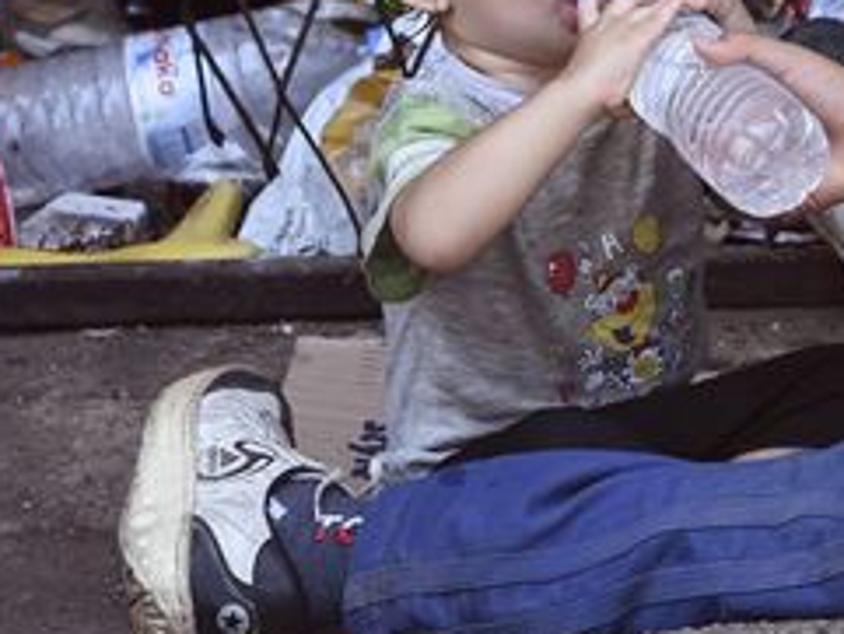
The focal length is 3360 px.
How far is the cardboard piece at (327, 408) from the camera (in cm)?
352.9
